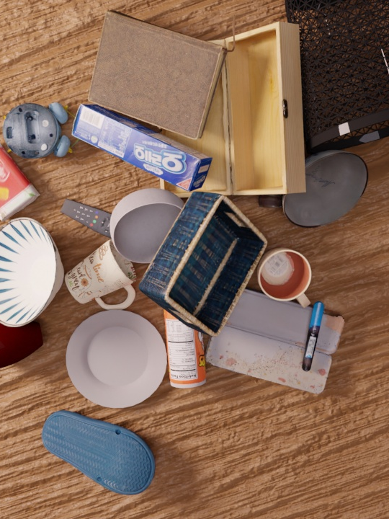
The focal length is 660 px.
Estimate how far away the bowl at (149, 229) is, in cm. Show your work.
Edges: (162, 189), (123, 256)
Real span ≈ 12.7 cm
Span in the image = √((162 − 123)² + (256 − 189)²) = 78 px
Distance = focal length × real span ÷ span in the image = 660 × 12.7 ÷ 78 = 107.5 cm
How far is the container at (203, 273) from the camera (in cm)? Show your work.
Edges: (237, 207), (174, 317)
Real span ≈ 19.9 cm
Span in the image = √((237 − 174)² + (317 − 207)²) = 127 px
Distance = focal length × real span ÷ span in the image = 660 × 19.9 ÷ 127 = 103.4 cm
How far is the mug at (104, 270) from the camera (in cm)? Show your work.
Edges: (80, 303), (131, 262)
Real span ≈ 11.0 cm
Span in the image = √((131 − 80)² + (303 − 262)²) = 65 px
Distance = focal length × real span ÷ span in the image = 660 × 11.0 ÷ 65 = 111.7 cm
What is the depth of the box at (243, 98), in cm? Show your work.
Edges: (276, 22), (276, 195)
Real span ≈ 27.4 cm
Span in the image = 195 − 22 = 173 px
Distance = focal length × real span ÷ span in the image = 660 × 27.4 ÷ 173 = 104.5 cm
